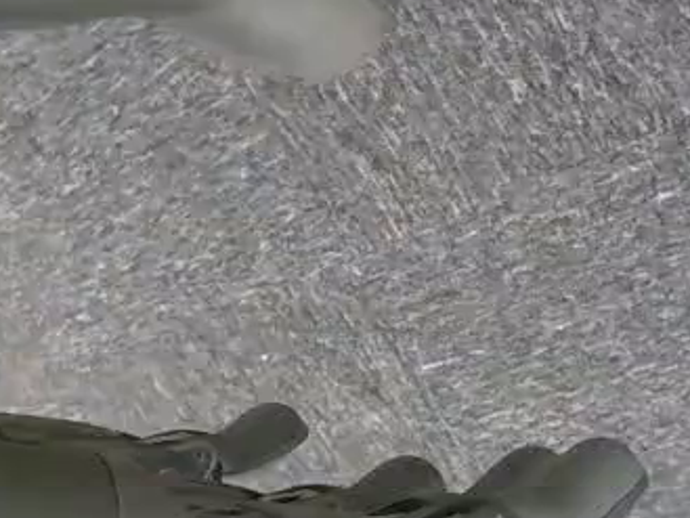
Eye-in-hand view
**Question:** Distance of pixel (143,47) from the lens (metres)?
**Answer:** About 0.761 metres

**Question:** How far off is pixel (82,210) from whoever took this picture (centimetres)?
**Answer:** About 88.8 centimetres

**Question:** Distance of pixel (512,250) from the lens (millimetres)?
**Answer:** About 662 millimetres

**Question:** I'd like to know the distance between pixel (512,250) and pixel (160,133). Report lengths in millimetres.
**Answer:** About 325 millimetres

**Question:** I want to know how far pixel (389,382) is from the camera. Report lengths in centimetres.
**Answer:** About 78.2 centimetres

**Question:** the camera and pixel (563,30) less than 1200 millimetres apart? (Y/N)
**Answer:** Y

